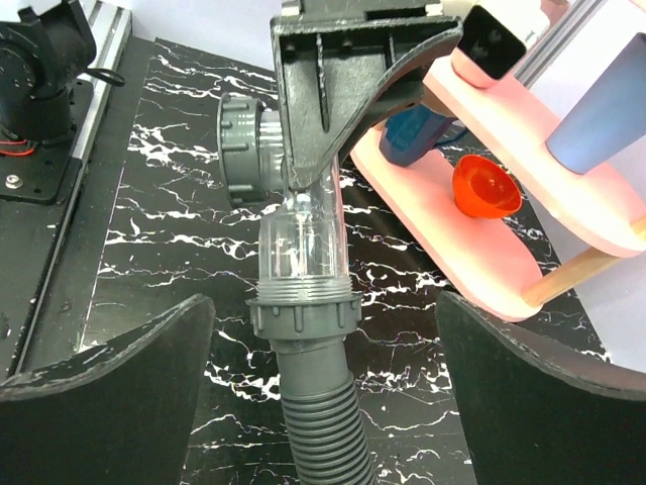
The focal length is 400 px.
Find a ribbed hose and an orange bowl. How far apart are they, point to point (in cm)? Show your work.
Ribbed hose: at (324, 423), depth ≈ 21.7 cm
Orange bowl: at (486, 191), depth ≈ 61.2 cm
Gap in the image plane ≈ 30.9 cm
Depth gap = 61.2 - 21.7 = 39.5 cm
Straight-line distance = √(gap in the image plane² + depth gap²) = √(30.9² + 39.5²) = 50.2 cm
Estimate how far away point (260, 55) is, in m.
0.69
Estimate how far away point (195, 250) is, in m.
0.43
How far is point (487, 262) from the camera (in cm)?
56.7
